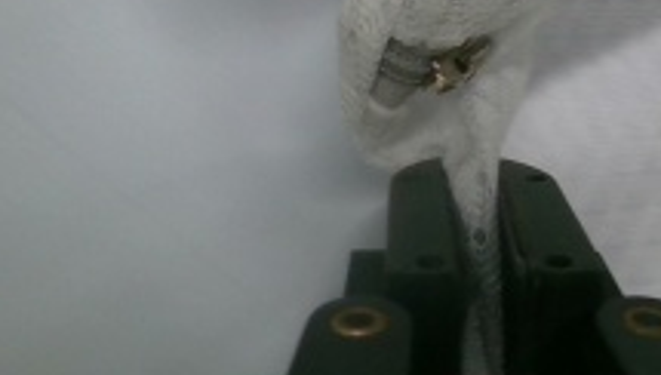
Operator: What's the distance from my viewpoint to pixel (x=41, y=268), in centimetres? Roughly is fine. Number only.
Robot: 12
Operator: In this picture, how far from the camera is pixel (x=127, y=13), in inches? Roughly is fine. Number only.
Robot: 5
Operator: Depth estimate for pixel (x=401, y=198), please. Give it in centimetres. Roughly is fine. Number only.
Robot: 9
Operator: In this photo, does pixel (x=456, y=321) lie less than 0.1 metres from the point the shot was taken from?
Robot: yes
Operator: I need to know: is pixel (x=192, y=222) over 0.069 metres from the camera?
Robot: yes
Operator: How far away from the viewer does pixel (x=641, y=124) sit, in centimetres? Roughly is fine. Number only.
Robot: 11
